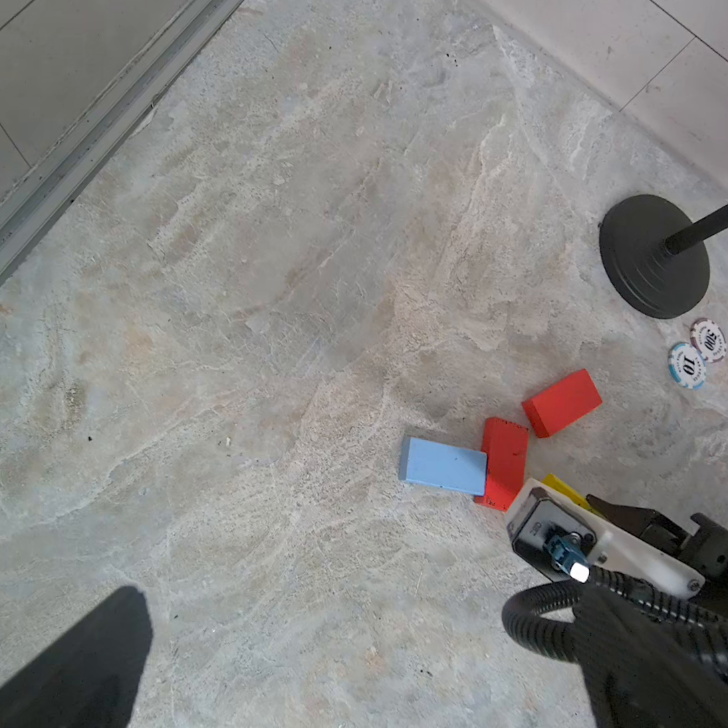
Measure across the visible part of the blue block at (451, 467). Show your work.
Real size ≈ 6.2 cm
Edge pixels: (400, 457), (486, 474)
Size in the image = √((486 - 400)² + (474 - 457)²) = 88 px
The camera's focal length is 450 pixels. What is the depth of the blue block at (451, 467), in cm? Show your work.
Distance = focal length · real size / size in the image = 450 · 6.2 / 88 = 31.7 cm
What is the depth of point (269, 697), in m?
0.261
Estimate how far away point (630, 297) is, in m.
0.392
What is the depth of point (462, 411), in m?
0.333
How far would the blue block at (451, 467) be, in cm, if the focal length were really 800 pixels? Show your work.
Distance = focal length · real size / size in the image = 800 · 6.2 / 88 = 56.4 cm
